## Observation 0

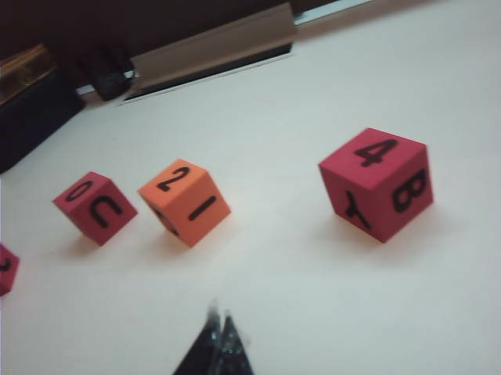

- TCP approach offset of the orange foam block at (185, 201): 7.3 inches
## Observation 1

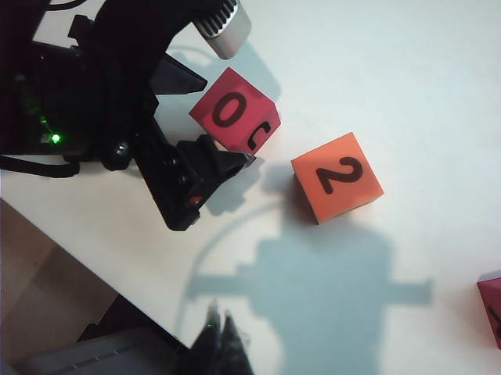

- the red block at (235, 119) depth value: 11.1 inches
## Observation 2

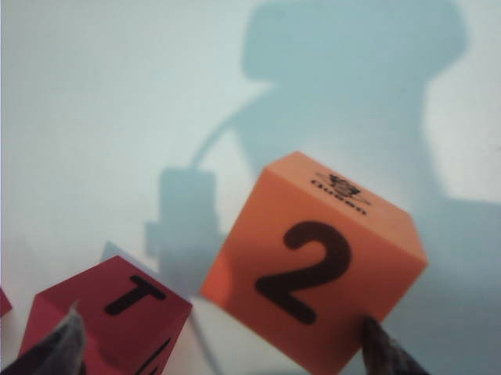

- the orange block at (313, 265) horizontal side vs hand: right
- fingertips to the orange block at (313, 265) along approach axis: 0.7 inches
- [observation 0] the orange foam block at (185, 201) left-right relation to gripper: left
